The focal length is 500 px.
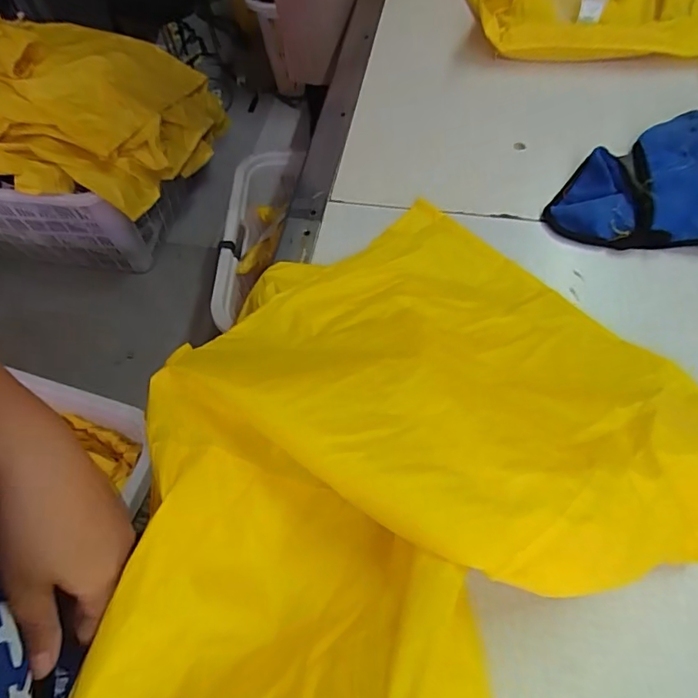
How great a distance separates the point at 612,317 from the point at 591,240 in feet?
0.349

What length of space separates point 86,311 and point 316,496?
1.492 meters

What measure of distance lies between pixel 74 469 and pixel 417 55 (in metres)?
0.868

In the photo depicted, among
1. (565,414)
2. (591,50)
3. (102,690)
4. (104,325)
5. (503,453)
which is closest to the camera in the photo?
(102,690)

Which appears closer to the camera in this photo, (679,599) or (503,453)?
(503,453)

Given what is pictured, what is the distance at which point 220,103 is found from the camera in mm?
1649

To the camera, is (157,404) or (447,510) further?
(157,404)

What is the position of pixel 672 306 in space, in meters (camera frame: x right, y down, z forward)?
(0.348, -0.047, 0.546)

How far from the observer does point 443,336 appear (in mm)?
488

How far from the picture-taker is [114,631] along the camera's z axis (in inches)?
11.15

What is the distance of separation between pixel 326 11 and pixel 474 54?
45.7cm

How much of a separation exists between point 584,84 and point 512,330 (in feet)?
1.731

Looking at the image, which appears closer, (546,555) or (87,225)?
(546,555)

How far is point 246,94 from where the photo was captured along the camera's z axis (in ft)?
6.757

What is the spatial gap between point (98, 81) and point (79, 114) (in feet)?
0.319

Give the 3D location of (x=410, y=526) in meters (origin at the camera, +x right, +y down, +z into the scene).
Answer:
(0.037, 0.108, 0.313)

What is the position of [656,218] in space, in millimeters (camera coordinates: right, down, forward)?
(357, -153, 583)

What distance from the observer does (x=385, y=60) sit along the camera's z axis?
85.3 cm

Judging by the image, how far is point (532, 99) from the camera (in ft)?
2.640

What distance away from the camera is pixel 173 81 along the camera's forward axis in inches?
53.86

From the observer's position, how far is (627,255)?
59.0 cm

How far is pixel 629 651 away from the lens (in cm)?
40.1

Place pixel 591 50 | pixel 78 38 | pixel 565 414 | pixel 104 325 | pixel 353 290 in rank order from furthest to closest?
1. pixel 104 325
2. pixel 78 38
3. pixel 591 50
4. pixel 353 290
5. pixel 565 414
